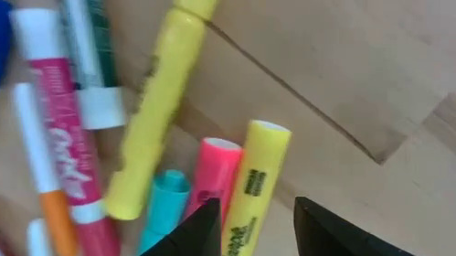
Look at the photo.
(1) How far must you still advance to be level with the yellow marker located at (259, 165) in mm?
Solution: 26 millimetres.
